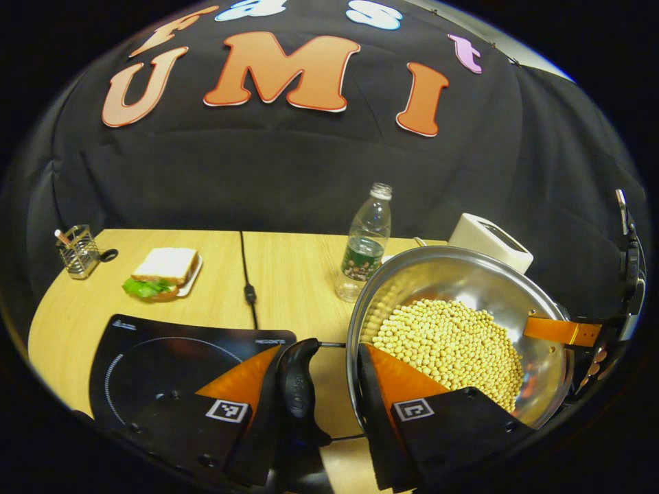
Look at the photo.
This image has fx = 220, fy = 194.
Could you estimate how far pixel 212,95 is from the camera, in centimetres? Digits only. 36
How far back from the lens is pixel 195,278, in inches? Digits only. 14
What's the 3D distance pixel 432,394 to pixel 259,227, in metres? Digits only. 0.66
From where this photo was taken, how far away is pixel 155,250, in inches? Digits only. 14
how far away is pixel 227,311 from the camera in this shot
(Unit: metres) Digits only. 0.31
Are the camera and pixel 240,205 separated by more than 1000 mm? no
